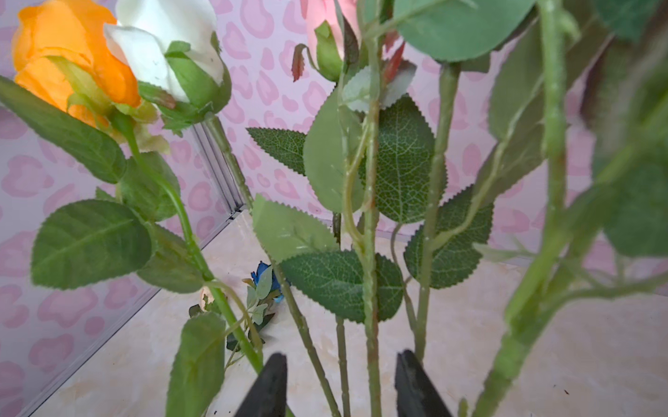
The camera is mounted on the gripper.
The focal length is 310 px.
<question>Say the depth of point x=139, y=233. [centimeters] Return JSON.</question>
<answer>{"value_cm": 13.9}</answer>
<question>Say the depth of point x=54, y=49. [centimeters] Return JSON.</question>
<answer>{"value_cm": 14.6}</answer>
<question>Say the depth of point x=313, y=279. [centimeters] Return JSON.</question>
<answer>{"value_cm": 14.4}</answer>
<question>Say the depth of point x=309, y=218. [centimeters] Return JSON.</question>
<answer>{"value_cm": 15.1}</answer>
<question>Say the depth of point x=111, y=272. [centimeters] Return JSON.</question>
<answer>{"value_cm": 12.3}</answer>
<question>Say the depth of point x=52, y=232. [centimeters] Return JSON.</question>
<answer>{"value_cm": 11.2}</answer>
